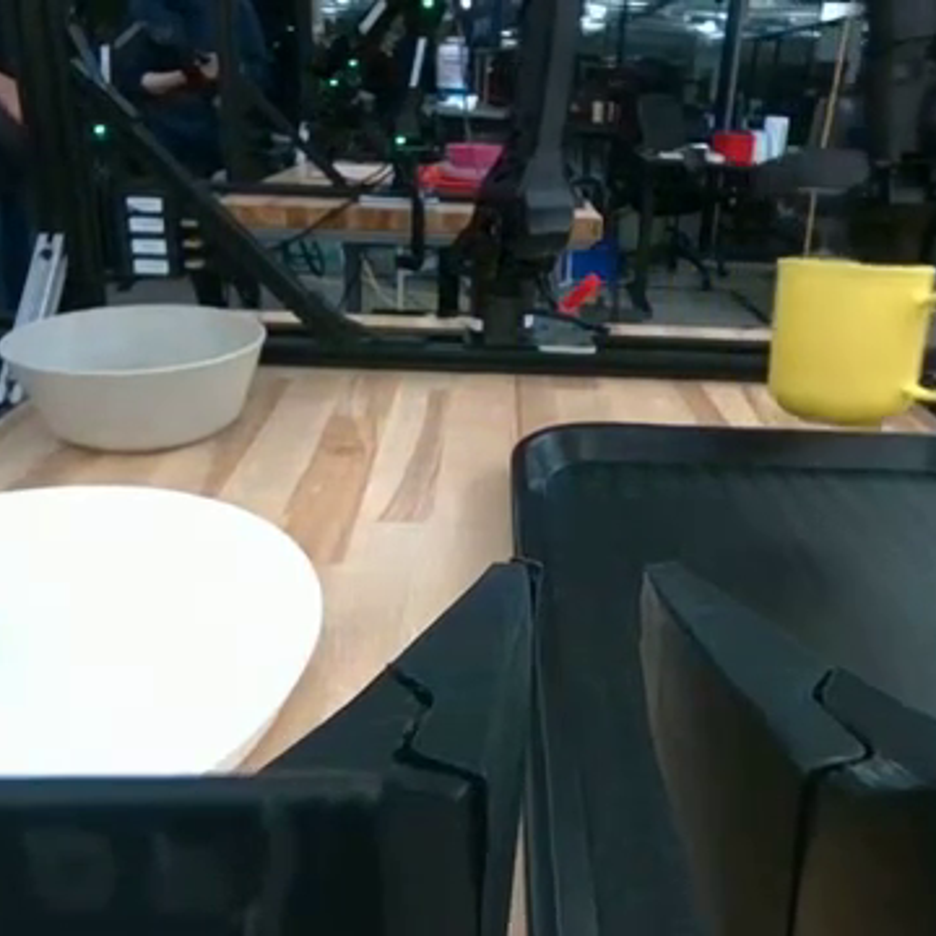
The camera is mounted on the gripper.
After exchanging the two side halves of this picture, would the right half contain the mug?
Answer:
no
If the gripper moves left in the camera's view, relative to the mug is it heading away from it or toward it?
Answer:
away from it
